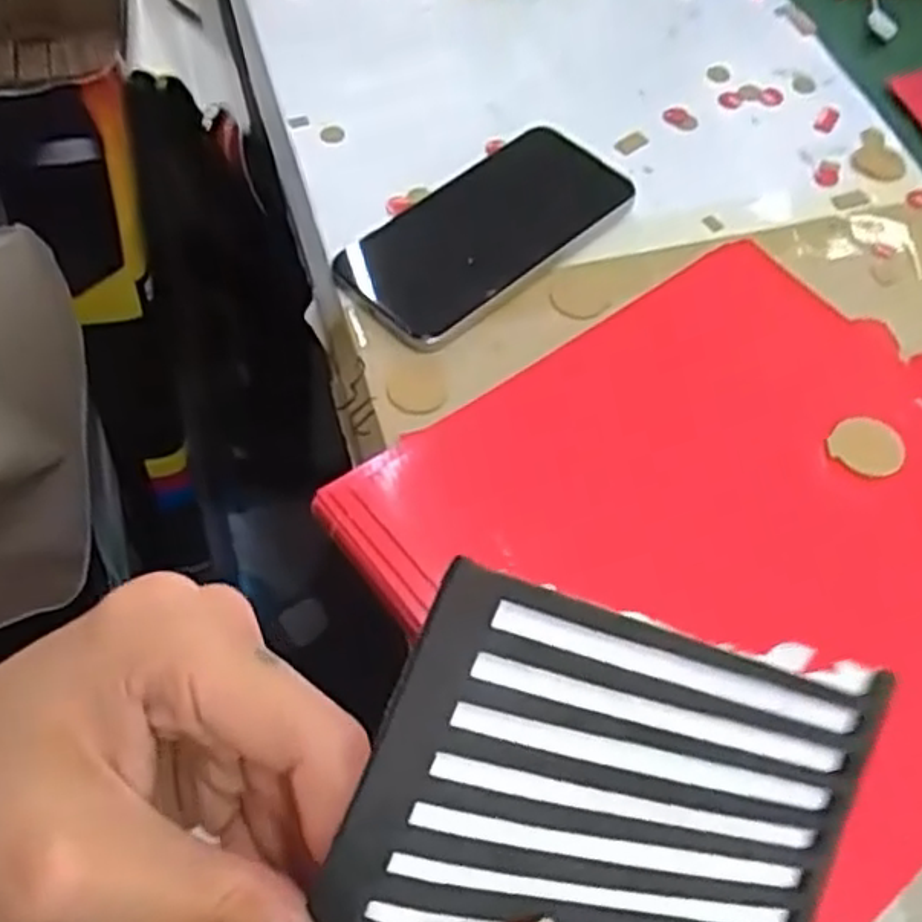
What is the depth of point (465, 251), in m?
0.450
